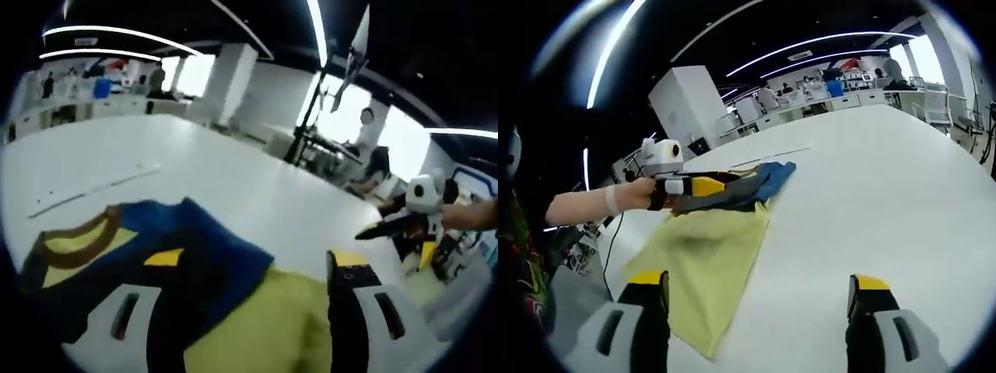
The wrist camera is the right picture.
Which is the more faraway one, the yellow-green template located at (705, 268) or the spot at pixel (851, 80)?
The spot at pixel (851, 80) is further.

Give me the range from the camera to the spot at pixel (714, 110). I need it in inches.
That's 111.1 in.

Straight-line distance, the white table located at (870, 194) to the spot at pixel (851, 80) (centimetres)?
Estimated: 621.1 cm.

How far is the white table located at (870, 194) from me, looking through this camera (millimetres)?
Looks like 189 mm.

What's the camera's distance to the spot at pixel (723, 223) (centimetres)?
That's 27.8 cm.

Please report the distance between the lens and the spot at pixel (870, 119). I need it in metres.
The spot at pixel (870, 119) sits about 0.466 m away.

